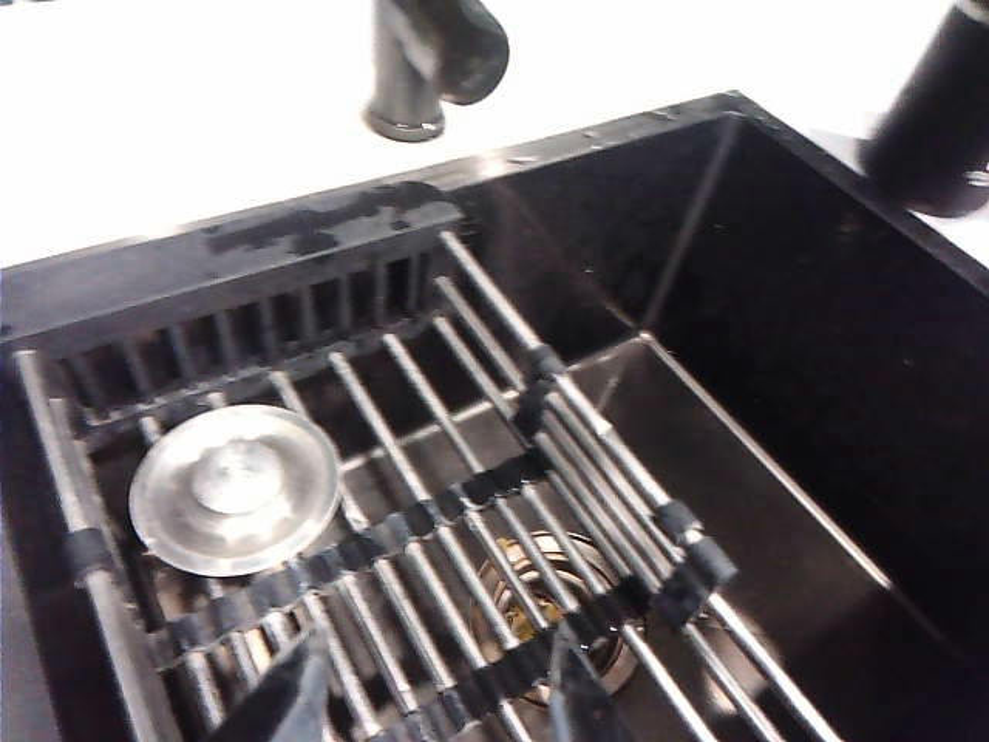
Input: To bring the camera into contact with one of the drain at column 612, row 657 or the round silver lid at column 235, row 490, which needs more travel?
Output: The drain.
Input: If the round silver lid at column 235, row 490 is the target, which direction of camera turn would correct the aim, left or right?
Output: Left.
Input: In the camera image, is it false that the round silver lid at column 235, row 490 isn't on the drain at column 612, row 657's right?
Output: No.
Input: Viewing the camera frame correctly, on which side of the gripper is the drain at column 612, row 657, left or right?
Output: Right.
